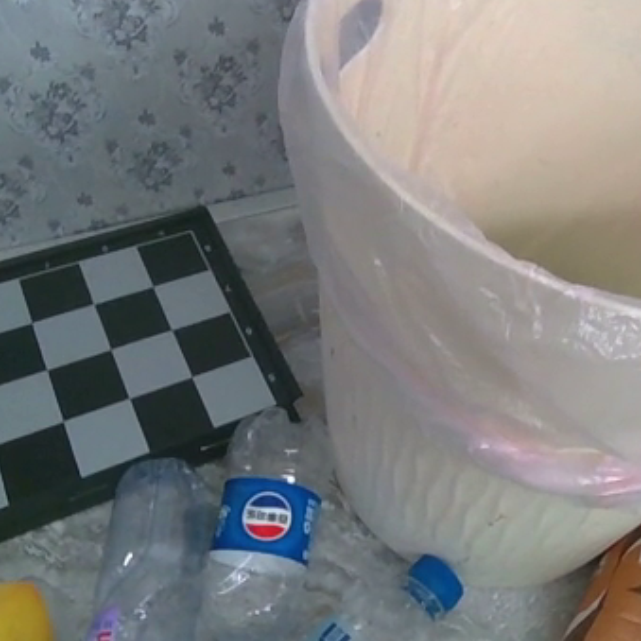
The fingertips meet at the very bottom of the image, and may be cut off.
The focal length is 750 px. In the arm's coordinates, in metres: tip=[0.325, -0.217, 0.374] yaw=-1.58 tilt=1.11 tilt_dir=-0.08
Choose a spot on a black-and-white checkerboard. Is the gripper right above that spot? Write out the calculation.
Black-and-white checkerboard: pixel (2, 381)
Going straight down, the gripper lands: below the picture
Offset right in the picture ≈ -0.213 m
Offset up in the picture ≈ 0.229 m
Picture right, in the arm's axes = (cos(yaw), sin(yaw)) = (cos(-1.58), sin(-1.58)) = (-0.009, -1.000)
Picture up, in the arm's axes = (-sin(yaw), cos(yaw)) = (1.000, -0.009)
Move = offset right × picture right + offset up × picture up = -0.213 × (-0.009, -1.000) + 0.229 × (1.000, -0.009) = (0.231, 0.211) m
Goal = tip + move = (0.325, -0.217) + (0.231, 0.211) = (0.556, -0.006) m
Length of the move = √(0.231² + 0.211²) = 0.313 m
Lined up (within 0.02 m)? 0.313 ≥ 0.02, so no
